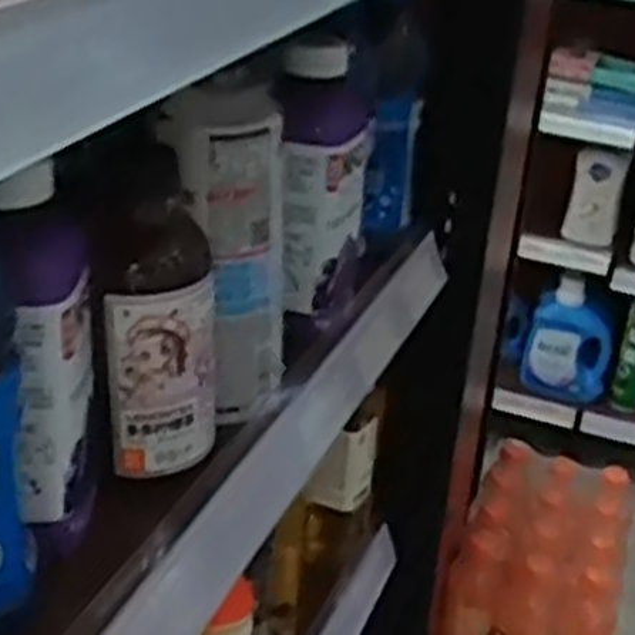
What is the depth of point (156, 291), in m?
0.495
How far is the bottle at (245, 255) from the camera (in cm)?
56.8
